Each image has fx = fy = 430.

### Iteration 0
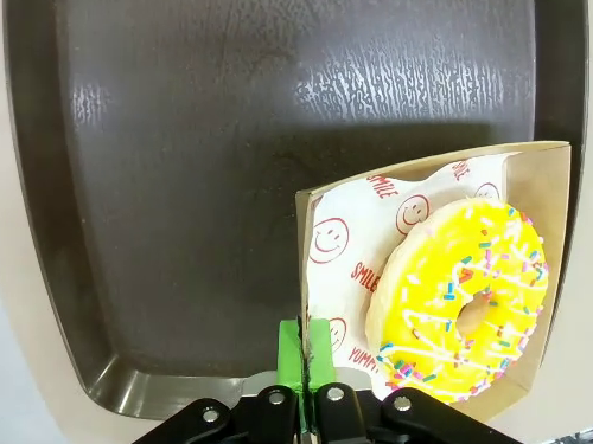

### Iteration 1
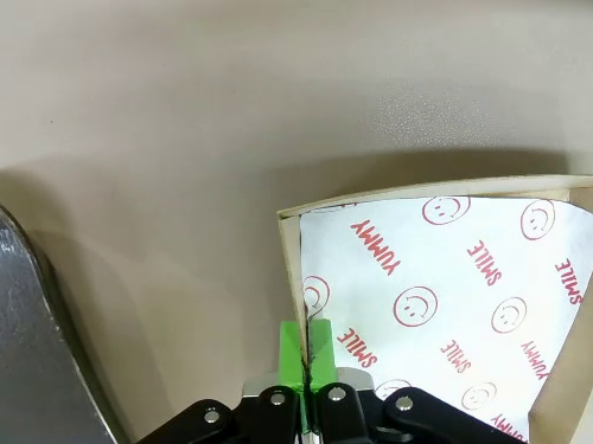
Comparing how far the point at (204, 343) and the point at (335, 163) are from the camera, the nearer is the point at (335, 163).
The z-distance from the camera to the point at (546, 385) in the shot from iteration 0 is 273 millimetres.
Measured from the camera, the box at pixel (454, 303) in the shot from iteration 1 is 156 millimetres away.
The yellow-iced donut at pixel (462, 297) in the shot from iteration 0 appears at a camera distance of 167 millimetres.
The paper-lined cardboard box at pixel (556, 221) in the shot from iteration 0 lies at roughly 179 millimetres from the camera.
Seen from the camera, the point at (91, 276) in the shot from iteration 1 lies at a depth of 164 millimetres.
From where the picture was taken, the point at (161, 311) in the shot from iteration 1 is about 168 millimetres away.
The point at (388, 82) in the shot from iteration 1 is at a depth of 141 millimetres.
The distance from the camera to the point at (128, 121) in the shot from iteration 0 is 204 millimetres.
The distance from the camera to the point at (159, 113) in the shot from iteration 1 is 145 millimetres.
